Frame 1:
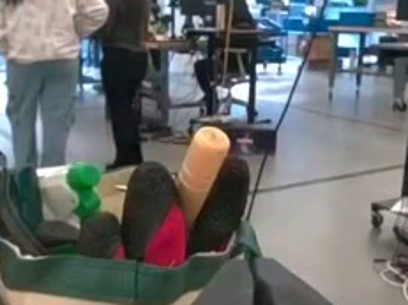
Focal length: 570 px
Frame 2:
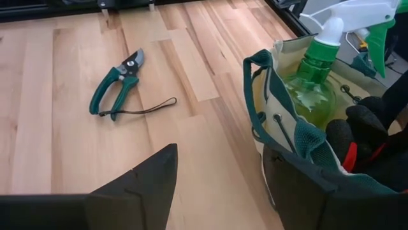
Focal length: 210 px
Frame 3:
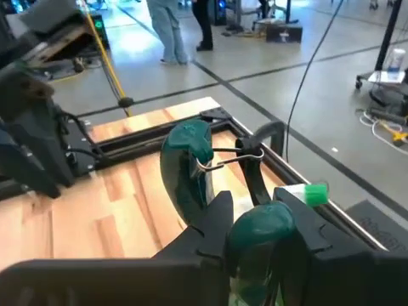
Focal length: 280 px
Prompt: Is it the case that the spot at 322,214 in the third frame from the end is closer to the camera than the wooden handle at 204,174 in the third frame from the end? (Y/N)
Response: N.

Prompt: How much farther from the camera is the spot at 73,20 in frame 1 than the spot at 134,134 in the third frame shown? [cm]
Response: 263 centimetres.

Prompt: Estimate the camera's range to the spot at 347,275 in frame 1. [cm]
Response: Approximately 257 centimetres.

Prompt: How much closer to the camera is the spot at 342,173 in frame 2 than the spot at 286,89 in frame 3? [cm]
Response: 266 centimetres.

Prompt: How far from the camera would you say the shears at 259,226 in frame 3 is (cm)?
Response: Approximately 8 centimetres.

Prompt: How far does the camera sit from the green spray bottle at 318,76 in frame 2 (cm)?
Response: Approximately 23 centimetres.

